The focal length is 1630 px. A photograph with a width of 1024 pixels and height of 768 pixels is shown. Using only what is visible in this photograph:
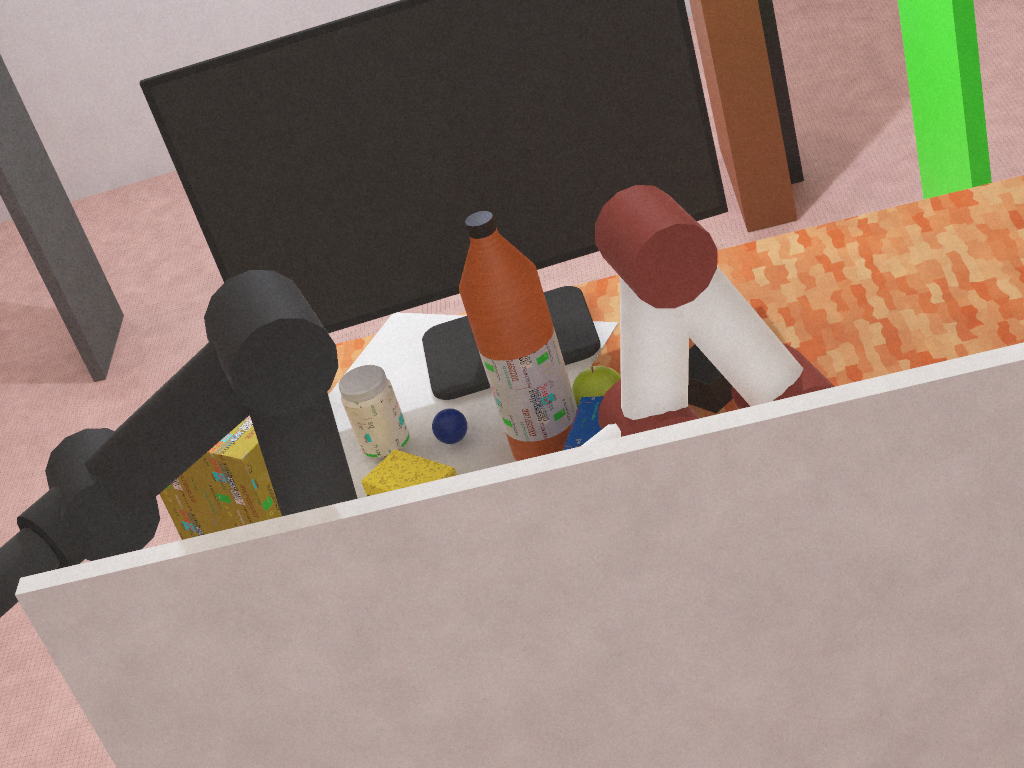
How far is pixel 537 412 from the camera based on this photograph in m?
1.821

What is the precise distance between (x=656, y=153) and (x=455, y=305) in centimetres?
197.9

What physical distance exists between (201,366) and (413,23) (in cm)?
66.3

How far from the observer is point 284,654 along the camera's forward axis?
4.286ft

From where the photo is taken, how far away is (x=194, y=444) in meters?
1.362

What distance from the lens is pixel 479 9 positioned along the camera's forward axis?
6.029 feet

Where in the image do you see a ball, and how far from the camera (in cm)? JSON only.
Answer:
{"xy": [449, 426], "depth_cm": 192.2}

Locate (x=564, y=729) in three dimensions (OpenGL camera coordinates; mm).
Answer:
(44, -291, -1370)

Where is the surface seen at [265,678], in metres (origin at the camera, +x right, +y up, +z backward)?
(-0.200, -0.239, -1.321)

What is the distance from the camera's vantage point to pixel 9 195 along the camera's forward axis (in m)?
3.759

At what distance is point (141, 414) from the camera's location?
4.529 ft

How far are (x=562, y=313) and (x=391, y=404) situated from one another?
0.292 metres

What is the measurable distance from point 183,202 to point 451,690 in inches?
143.59

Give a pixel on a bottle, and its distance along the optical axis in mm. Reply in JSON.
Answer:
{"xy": [516, 342], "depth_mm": 1766}

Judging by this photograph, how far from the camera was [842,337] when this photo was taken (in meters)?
1.924

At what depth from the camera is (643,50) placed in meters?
1.894

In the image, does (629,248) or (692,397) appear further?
(692,397)

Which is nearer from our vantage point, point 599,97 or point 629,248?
point 629,248

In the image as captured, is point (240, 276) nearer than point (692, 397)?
Yes
